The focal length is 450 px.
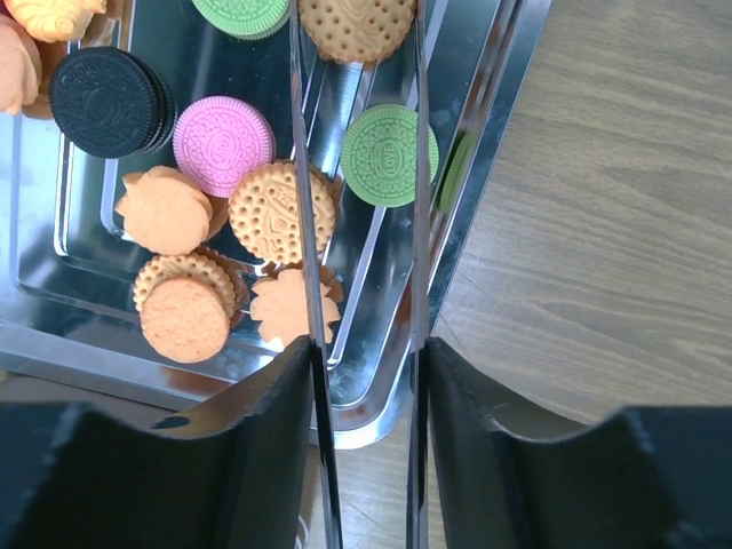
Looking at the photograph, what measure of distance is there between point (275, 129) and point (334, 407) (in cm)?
15.3

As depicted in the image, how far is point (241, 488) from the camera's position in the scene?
67mm

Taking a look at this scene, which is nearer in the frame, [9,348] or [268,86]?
[268,86]

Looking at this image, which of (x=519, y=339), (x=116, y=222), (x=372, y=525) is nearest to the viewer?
(x=116, y=222)

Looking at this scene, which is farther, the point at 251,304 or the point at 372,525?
the point at 372,525

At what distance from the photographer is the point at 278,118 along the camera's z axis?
8.01 inches

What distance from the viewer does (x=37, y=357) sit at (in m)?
0.24

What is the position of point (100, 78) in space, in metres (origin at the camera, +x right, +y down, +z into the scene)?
(-0.114, -0.084, 0.186)

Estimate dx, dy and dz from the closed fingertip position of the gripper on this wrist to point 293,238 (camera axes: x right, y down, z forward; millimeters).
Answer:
(-35, -35, 60)

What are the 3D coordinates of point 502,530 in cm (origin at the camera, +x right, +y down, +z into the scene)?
(2.0, 3.8, 6.7)

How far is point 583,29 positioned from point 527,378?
0.17 m

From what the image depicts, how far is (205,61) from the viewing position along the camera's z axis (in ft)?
0.64

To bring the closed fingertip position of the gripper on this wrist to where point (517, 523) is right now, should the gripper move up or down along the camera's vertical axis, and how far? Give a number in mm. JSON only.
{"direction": "down", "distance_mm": 18}

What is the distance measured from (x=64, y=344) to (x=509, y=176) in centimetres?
25.0

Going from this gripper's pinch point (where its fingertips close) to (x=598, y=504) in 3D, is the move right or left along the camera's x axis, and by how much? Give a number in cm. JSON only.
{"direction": "right", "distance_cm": 2.3}

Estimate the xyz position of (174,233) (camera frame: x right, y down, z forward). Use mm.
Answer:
(-91, -20, 206)

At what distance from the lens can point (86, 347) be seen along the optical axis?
0.800 feet

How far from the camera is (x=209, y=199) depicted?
0.21 metres

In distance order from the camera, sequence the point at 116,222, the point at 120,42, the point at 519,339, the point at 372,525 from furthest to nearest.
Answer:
the point at 372,525 → the point at 519,339 → the point at 116,222 → the point at 120,42

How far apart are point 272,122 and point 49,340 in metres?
0.17

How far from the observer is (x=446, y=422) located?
109 millimetres

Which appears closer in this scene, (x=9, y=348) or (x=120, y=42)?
(x=120, y=42)

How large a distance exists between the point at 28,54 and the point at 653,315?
31.6 centimetres

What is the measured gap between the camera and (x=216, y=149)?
7.87 inches

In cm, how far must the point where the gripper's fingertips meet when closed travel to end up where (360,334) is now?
9.2

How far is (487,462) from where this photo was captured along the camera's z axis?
0.228 feet

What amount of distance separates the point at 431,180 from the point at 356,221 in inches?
1.62
